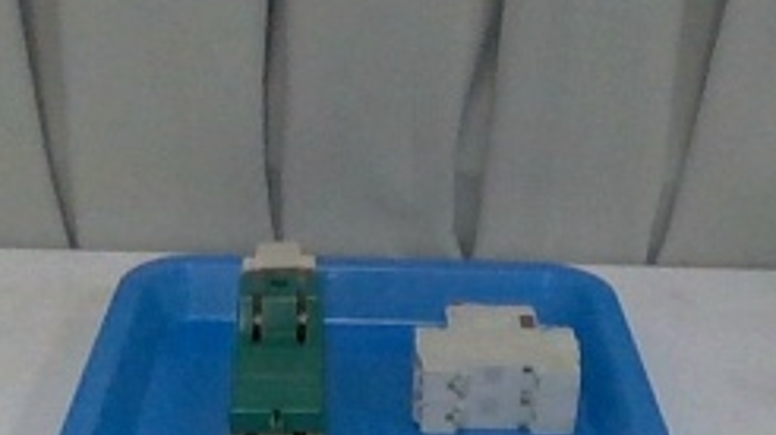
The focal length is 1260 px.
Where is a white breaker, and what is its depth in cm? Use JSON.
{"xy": [493, 367], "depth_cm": 58.4}
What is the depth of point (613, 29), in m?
0.67
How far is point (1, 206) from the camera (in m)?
0.74
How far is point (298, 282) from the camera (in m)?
0.63
